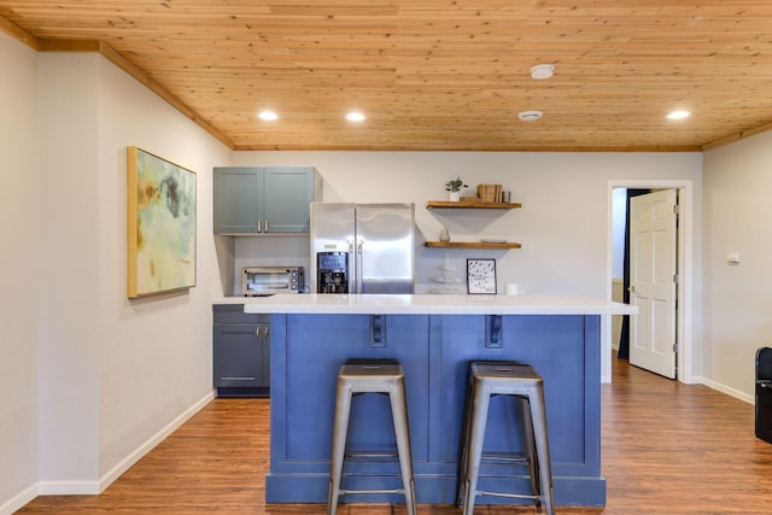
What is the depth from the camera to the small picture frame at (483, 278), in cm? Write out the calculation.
Opposite edges: (481, 258), (481, 295)
Physical size parallel to the image plane ≈ 37.2 cm
Size in the image = 295 - 258 = 37 px
Focal length ≈ 460 px
Depth = focal length × physical size / size in the image = 460 × 37.2 / 37 = 462.5 cm
